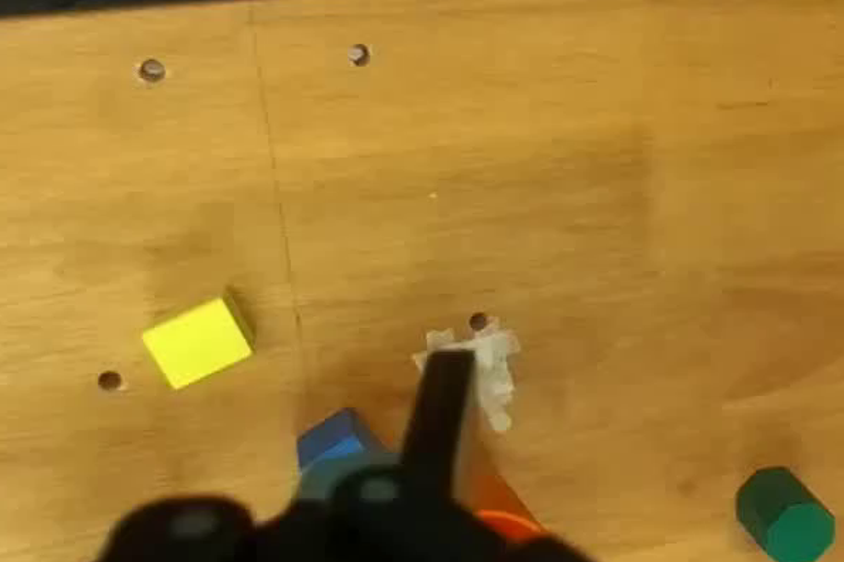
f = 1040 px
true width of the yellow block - 3 centimetres
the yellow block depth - 42 centimetres
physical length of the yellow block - 4 centimetres
